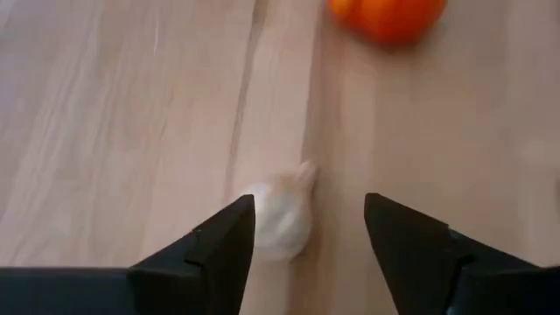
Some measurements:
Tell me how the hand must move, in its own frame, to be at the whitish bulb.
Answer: 1.0 cm left, 1.5 cm down, 2.4 cm forward
